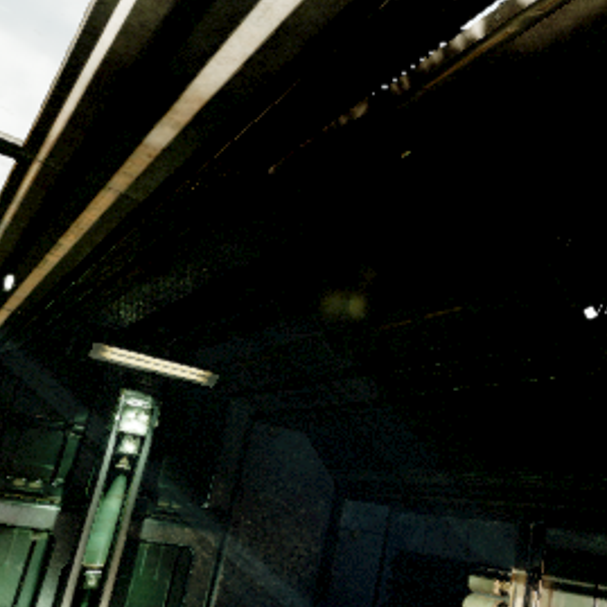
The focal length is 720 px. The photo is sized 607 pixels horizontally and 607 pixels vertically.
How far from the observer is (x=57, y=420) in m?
10.4

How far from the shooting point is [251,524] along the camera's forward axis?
1115 cm

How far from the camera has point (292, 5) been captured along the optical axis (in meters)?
2.13

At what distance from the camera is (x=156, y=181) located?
355cm

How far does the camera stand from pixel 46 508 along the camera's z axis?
1008 cm

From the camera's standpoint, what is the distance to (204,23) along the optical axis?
2.32 m

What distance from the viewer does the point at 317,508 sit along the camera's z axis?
1163 centimetres

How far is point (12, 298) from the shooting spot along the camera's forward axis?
6523 mm

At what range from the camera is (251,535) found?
1112 cm
